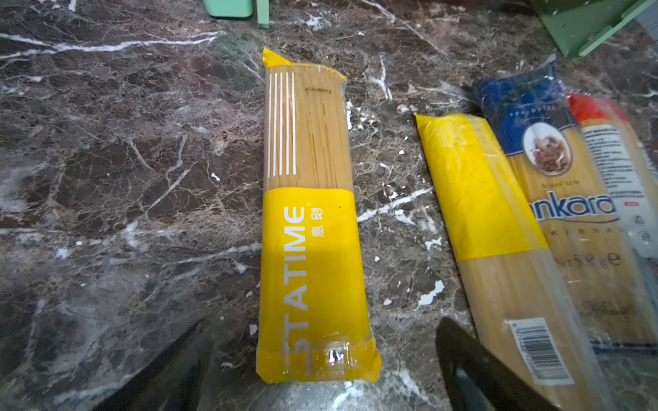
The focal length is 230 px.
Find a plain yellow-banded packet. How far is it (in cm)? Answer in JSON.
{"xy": [316, 343], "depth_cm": 14.6}
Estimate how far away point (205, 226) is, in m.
0.19
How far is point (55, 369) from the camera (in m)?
0.14
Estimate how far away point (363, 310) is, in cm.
16.8
